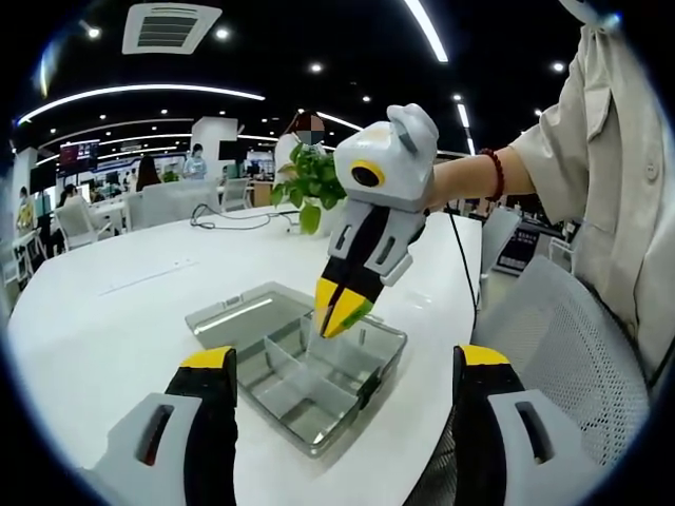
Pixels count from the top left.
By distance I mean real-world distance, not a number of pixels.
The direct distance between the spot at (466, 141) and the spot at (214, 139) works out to two hundred forty-nine inches.
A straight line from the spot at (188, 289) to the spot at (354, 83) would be one hundred eighty inches long.
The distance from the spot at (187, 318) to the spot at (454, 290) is nineteen inches.
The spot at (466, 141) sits one hundred eighty-four inches from the camera.
